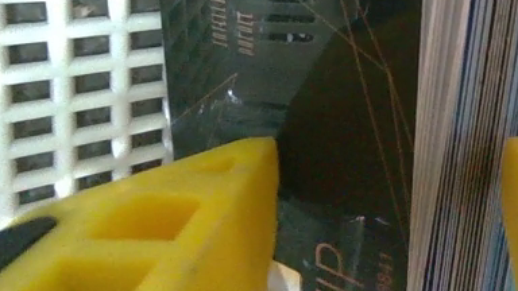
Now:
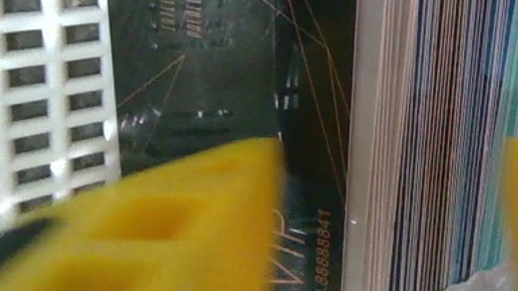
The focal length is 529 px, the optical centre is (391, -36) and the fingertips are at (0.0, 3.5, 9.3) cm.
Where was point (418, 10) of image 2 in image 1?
[465, 41]
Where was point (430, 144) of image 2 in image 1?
[468, 183]
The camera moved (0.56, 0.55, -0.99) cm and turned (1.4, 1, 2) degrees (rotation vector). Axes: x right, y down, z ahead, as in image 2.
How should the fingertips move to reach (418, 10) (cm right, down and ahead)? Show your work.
Same point in image 1: (465, 41)
Lens distortion: small
With the camera's turn undone = (465, 41) rotated by (-1.4, -1, -2) degrees = (459, 52)
Shift in y = 52 - 10 = 42 px
Pixels from centre = 52 - (-36) = 88 px
Depth = (focal length × move down - pixels from centre × move ahead) / shift = (529 × 0.55 - 88 × (-0.99)) / 42 = (290.95 - (-87.12)) / 42 = 378.07 / 42 = 9.0 cm
Right of the camera = (x - centre x) × depth / focal length = (418 - 391) × 9.0 / 529 = 0.5 cm
Down from the camera = (y - centre y) × depth / focal length = (10 - (-36)) × 9.0 / 529 = 0.8 cm
From the fingertips = (right, down, depth) - fingertips = (0.5, 0.8, 9.0) - (0.0, 3.5, 9.3) = (0.5, -2.7, -0.3) cm
Between the fingers? no
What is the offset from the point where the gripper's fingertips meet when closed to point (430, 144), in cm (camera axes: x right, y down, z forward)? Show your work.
Same point in image 1: (468, 183)
Lens distortion: small
With the camera's turn undone = (468, 183) rotated by (-1.4, -1, -2) degrees = (467, 195)
Shift in y = 195 - 144 = 51 px
Pixels from centre = 195 - (-36) = 231 px
Depth = (focal length × move down - pixels from centre × move ahead) / shift = (529 × 0.55 - 231 × (-0.99)) / 51 = (290.95 - (-228.69)) / 51 = 519.64 / 51 = 10.2 cm
Right of the camera = (x - centre x) × depth / focal length = (430 - 391) × 10.2 / 529 = 0.8 cm
Down from the camera = (y - centre y) × depth / focal length = (144 - (-36)) × 10.2 / 529 = 3.5 cm
From the fingertips = (right, down, depth) - fingertips = (0.8, 3.5, 10.2) - (0.0, 3.5, 9.3) = (0.8, 0.0, 0.9) cm
Between the fingers? maybe
